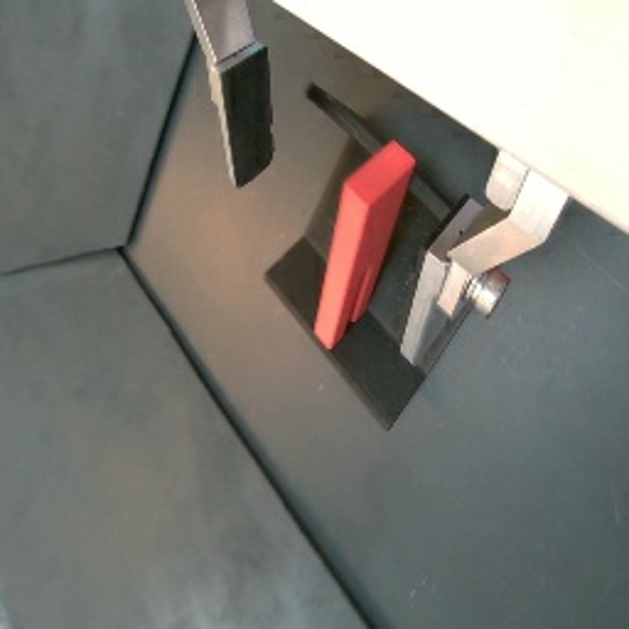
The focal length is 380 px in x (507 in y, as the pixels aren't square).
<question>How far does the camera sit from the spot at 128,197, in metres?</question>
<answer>0.384</answer>
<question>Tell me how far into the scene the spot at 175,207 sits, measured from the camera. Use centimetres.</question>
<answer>37.1</answer>
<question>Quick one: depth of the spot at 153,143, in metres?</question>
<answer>0.364</answer>
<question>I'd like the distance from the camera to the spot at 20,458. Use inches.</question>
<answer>13.3</answer>
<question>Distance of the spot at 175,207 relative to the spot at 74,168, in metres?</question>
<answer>0.101</answer>
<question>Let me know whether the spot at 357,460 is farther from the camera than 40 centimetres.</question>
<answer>No</answer>
